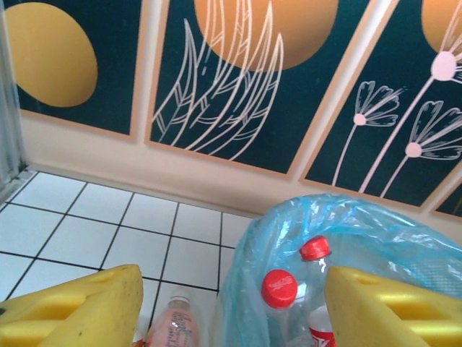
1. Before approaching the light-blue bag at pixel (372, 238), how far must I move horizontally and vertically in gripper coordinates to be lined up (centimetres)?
Shift 15 centimetres to the right and 12 centimetres down.
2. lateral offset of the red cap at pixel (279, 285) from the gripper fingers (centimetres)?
It comes to 4 centimetres to the right.
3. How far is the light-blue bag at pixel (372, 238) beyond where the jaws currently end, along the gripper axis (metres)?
It's 0.17 metres.
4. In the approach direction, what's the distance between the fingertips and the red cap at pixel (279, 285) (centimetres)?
11 centimetres from the fingertips.
